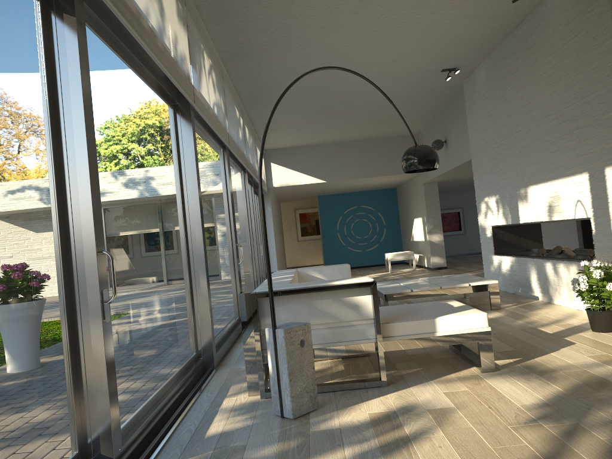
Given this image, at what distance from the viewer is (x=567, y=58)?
4860mm

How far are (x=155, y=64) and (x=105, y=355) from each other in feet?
6.87

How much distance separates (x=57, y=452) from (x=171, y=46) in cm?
259

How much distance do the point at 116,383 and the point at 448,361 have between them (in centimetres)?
226

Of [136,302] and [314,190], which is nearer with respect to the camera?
[136,302]

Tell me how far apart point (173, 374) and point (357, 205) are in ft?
40.0

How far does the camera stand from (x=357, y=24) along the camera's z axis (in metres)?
5.34

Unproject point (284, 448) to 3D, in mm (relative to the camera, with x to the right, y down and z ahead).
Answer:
(-99, 1025, 2406)

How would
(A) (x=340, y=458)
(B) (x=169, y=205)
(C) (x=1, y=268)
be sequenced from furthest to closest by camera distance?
(B) (x=169, y=205)
(A) (x=340, y=458)
(C) (x=1, y=268)

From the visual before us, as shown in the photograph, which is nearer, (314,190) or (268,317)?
(268,317)

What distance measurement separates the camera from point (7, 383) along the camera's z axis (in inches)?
69.0

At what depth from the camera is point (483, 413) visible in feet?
8.50

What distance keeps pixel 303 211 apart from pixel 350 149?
7.42 metres

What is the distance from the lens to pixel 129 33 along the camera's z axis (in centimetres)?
303

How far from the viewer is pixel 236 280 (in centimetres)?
595

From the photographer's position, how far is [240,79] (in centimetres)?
674

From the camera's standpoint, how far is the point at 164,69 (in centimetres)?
329

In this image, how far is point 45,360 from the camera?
2007 millimetres

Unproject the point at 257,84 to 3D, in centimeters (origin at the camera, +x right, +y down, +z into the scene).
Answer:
(-64, -183, 701)

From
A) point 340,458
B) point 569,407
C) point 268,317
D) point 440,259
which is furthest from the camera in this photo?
point 440,259

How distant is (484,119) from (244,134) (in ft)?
11.2

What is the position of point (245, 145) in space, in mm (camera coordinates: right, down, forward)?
(-909, -1156, 7943)

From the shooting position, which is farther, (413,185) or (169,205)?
(413,185)
